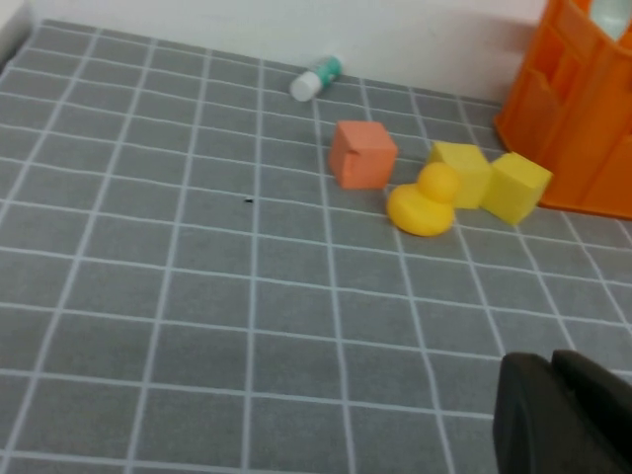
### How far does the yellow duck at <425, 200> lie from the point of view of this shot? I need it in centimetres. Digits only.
42.5

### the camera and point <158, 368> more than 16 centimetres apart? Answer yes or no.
Yes.

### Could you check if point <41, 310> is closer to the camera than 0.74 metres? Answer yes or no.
Yes.

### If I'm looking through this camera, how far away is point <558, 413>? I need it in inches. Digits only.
3.4

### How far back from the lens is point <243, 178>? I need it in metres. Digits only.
0.438

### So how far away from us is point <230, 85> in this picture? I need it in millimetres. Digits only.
538

